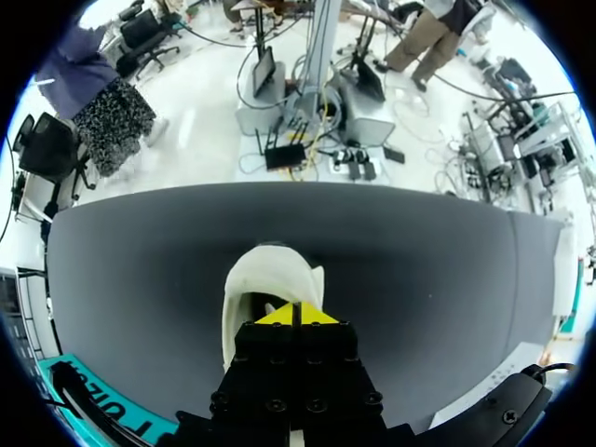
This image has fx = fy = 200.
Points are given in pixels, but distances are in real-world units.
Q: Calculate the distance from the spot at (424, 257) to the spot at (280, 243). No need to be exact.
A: 0.19 m.
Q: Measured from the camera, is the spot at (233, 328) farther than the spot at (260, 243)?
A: No.
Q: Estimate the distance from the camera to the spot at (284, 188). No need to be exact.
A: 0.23 m.
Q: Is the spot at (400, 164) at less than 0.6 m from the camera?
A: No.
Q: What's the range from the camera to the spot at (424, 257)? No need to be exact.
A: 0.22 m.
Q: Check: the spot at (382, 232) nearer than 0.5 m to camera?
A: Yes.
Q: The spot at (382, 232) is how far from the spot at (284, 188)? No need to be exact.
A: 0.13 m.
